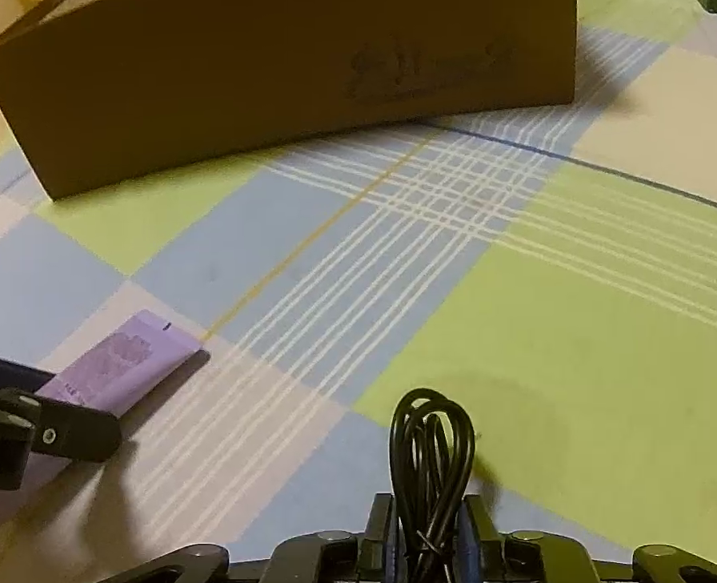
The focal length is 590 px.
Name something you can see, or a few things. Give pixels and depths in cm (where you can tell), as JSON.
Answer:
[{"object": "tabletop", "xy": [668, 309], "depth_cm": 20.7}, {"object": "lilac tube", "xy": [124, 363], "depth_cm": 22.0}, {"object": "black cable", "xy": [430, 452]}]

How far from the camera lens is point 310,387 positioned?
215 mm

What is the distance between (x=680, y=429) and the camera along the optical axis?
0.563 ft

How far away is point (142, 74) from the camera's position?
0.31 m

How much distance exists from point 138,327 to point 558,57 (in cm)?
25.2

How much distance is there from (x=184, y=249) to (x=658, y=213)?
22.7 cm

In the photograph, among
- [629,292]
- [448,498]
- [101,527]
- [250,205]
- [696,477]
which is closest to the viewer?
[448,498]

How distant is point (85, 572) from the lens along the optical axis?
177 millimetres

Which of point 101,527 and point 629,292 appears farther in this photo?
point 629,292

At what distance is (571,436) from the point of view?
179 millimetres

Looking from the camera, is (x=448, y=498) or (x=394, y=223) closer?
(x=448, y=498)

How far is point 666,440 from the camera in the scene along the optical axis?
170 mm

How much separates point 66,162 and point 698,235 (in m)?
0.36

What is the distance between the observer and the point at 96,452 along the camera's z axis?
192 mm

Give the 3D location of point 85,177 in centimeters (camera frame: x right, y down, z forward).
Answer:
(-17.7, -7.7, 35.6)

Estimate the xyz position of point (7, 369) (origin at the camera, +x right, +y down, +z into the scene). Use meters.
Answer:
(-0.136, 0.025, 0.201)

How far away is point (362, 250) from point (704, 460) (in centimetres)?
16.4

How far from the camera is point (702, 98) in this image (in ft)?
1.01
